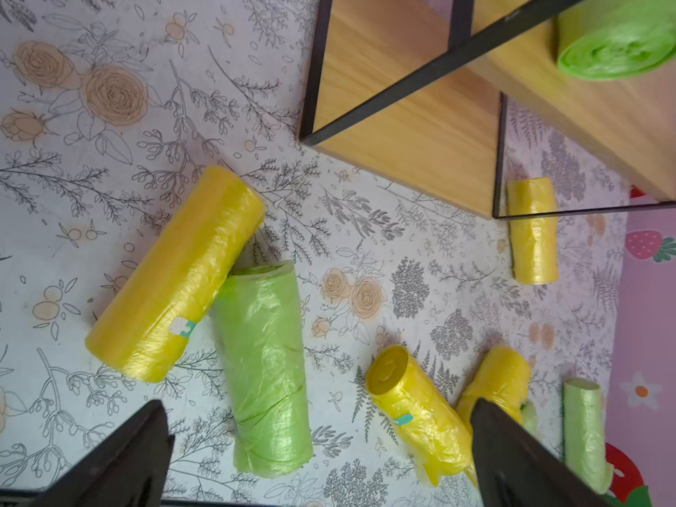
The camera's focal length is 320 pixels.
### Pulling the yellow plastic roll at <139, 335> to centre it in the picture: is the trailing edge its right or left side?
left

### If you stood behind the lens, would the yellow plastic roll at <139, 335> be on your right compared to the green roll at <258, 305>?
no

